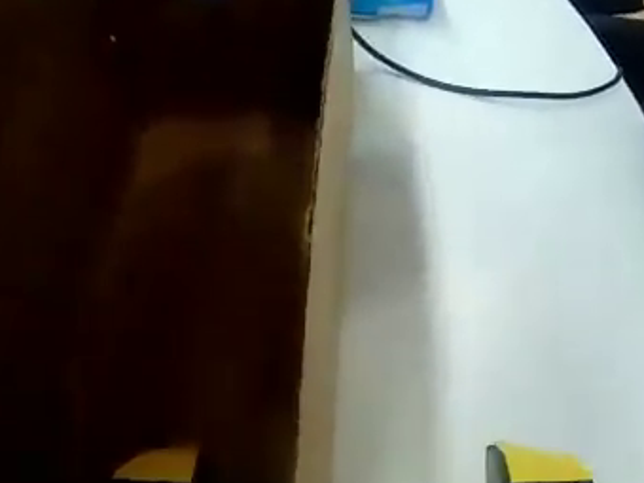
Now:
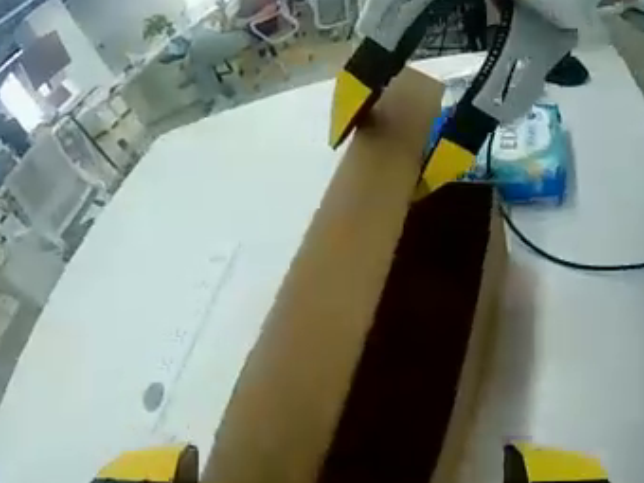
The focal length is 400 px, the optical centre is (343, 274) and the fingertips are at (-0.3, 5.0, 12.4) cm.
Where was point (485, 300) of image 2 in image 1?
[334, 130]
